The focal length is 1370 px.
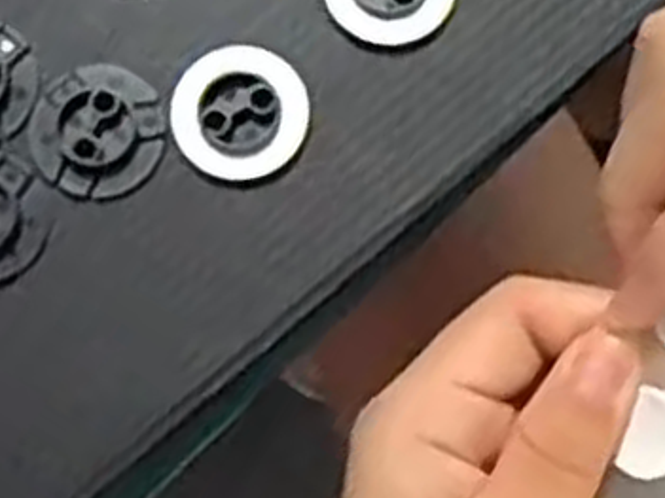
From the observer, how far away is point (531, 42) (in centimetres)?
29.2

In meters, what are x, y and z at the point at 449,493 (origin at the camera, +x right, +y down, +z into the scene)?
(0.023, 0.047, 0.265)

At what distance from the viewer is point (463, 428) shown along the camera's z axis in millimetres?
267

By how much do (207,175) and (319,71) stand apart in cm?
3.2

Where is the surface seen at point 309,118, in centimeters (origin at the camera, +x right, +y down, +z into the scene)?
(-0.5, -2.7, 28.7)

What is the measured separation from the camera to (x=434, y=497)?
265mm

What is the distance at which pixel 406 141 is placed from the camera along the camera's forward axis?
11.35 inches

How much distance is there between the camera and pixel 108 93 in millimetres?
285

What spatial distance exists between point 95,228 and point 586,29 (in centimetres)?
11.2

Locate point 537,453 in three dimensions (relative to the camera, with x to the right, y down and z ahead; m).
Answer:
(0.039, 0.039, 0.260)

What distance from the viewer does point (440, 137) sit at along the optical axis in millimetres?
289

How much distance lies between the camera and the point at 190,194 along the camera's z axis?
0.284 meters

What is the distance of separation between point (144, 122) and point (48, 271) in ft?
0.121

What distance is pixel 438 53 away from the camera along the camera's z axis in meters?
0.291

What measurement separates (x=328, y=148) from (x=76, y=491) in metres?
0.087

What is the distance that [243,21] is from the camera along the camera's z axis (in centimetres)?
28.9
